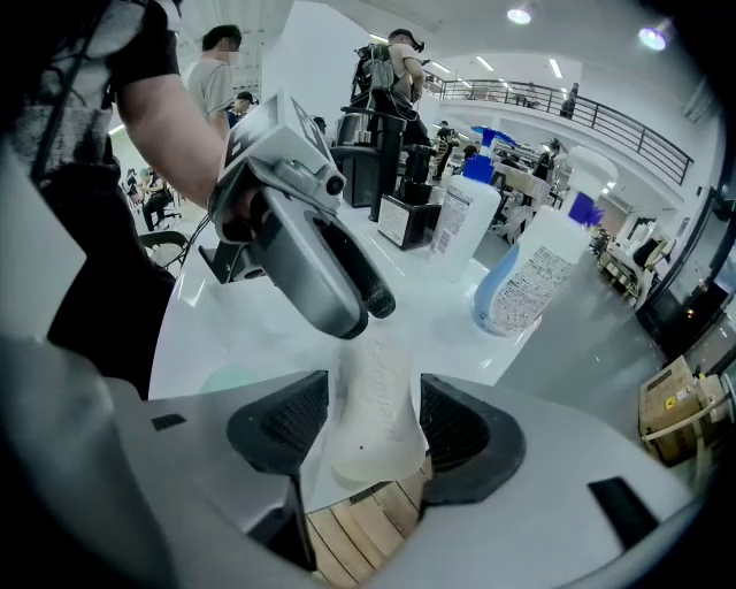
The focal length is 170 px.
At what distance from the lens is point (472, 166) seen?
0.463 feet

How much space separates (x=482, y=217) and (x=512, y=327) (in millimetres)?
112

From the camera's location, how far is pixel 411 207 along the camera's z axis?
0.209 m

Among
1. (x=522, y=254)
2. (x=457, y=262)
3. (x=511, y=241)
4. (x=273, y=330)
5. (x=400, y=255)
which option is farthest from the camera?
(x=511, y=241)

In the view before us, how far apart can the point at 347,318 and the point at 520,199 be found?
2.655 metres

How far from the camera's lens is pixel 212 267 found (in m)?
0.116

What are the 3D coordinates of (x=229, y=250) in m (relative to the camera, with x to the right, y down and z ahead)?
(-0.108, -0.030, 0.110)

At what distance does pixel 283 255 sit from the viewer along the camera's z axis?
8.1cm

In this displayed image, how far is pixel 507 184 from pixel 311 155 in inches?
95.74

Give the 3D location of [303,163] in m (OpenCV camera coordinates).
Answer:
(-0.048, -0.088, 0.102)

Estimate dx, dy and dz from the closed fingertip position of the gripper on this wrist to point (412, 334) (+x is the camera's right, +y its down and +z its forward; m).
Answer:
(0.046, -0.010, 0.057)

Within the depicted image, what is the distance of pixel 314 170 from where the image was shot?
0.112 m

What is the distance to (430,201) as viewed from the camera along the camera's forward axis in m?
0.220

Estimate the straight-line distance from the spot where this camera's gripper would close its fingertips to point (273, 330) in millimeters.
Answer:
97

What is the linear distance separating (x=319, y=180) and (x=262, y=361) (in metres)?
0.155

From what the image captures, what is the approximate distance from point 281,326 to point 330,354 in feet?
0.190

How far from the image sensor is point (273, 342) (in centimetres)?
14.2

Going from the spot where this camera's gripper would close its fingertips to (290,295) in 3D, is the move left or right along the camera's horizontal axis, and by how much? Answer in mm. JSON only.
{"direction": "left", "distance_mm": 33}

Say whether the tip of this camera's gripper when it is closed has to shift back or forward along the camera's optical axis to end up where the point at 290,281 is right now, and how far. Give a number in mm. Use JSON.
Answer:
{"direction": "back", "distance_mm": 25}

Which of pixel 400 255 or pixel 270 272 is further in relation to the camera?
pixel 400 255

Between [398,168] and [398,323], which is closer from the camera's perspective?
[398,323]

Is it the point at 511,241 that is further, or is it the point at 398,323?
the point at 511,241

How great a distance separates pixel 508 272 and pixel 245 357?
9.25 inches

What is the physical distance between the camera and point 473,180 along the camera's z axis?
0.147 metres

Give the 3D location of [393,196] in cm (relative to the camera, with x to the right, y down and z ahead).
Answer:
(3.2, -13.4, 23.1)

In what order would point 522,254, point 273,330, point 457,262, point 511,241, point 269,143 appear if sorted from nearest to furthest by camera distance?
point 269,143, point 522,254, point 273,330, point 457,262, point 511,241

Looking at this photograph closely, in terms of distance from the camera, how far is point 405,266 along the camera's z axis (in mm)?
230
